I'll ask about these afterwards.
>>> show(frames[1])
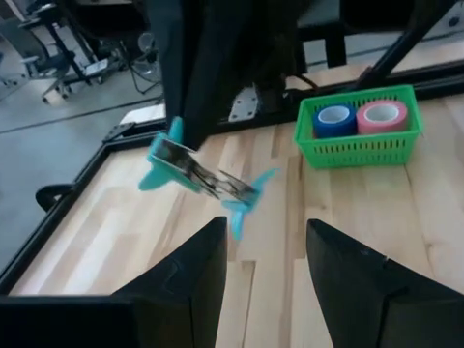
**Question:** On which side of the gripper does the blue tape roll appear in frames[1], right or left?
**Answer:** right

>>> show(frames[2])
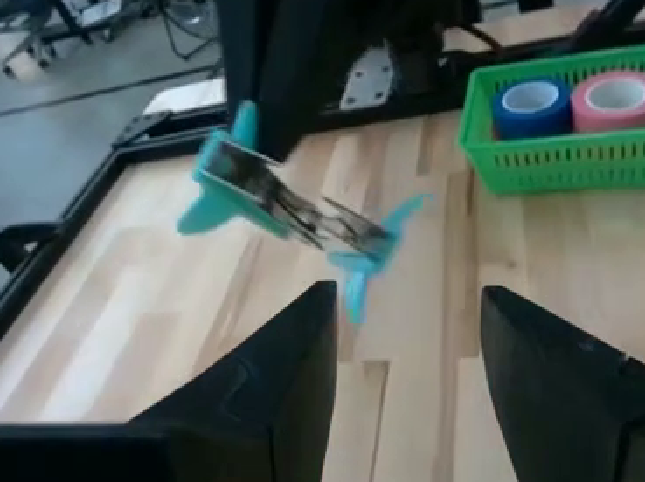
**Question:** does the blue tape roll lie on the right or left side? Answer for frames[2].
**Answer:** right

